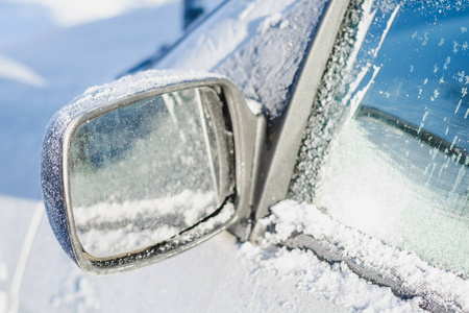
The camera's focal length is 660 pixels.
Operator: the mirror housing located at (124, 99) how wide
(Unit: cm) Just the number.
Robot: 22.2
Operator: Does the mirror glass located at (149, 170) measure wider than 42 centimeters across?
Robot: No.
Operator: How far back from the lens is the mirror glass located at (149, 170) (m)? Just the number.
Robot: 0.682
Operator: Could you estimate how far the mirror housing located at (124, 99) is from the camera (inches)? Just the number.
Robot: 23.9
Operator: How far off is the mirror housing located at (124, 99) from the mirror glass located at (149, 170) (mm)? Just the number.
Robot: 100
